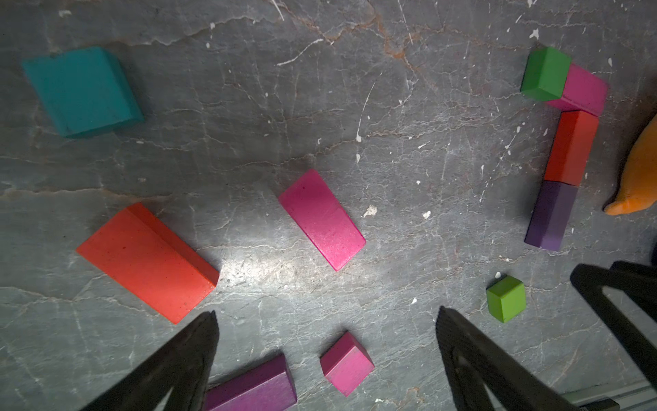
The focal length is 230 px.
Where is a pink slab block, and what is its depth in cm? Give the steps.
Pixel: (322, 218)
Endpoints: (294, 182), (354, 255)
Span in pixels = sqrt((354 - 294)^2 + (255 - 182)^2) = 94 px
Real span: about 6.1 cm
Distance = focal length * real span / span in pixels = 230 * 6.1 / 94 = 14.9 cm
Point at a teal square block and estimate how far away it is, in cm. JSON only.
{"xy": [83, 90], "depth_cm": 10.2}
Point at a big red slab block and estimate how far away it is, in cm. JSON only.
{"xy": [146, 261], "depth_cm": 12.0}
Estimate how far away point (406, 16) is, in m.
0.155
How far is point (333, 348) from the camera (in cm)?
17.7
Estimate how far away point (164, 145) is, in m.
0.126
